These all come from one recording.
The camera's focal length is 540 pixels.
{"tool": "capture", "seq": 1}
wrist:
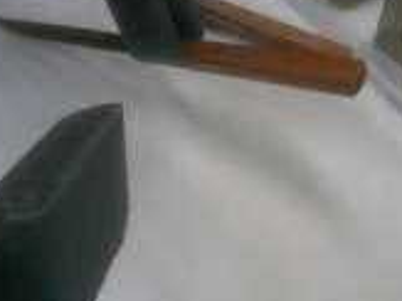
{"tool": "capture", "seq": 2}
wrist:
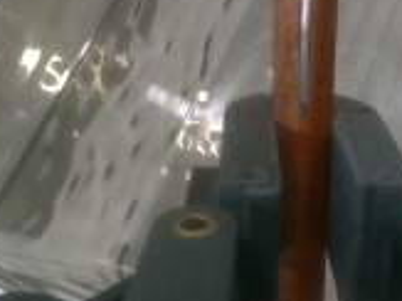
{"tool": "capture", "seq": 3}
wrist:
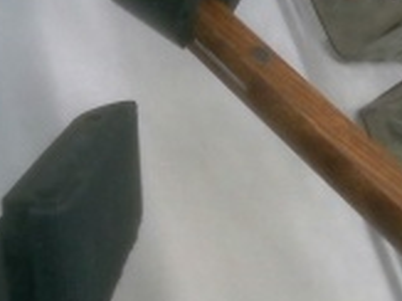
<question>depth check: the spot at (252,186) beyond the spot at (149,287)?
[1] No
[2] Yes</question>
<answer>2</answer>
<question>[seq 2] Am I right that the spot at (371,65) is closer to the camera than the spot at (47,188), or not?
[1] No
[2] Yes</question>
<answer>1</answer>
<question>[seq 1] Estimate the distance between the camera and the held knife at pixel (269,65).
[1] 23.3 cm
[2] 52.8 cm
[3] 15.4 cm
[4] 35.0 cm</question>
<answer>1</answer>
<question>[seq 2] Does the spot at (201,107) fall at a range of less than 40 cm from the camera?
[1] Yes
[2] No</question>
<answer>1</answer>
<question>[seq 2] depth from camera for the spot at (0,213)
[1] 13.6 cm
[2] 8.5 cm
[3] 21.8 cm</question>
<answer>1</answer>
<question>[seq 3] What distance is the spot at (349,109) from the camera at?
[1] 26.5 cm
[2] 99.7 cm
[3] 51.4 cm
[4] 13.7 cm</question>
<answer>1</answer>
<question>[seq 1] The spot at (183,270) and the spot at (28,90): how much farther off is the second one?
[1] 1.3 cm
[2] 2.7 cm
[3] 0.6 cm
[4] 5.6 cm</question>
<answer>4</answer>
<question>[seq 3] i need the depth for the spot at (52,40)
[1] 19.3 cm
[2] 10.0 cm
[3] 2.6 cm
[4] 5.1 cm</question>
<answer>1</answer>
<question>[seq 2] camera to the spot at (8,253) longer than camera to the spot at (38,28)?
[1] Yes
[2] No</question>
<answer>2</answer>
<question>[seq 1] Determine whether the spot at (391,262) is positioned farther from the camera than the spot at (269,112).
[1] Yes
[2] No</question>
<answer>2</answer>
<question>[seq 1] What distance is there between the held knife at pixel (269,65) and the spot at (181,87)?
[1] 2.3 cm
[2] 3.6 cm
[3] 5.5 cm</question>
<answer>3</answer>
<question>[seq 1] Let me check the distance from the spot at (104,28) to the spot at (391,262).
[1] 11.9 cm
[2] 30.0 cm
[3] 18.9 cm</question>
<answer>3</answer>
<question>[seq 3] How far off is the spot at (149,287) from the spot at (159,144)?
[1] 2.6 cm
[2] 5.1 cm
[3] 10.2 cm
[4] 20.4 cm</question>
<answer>2</answer>
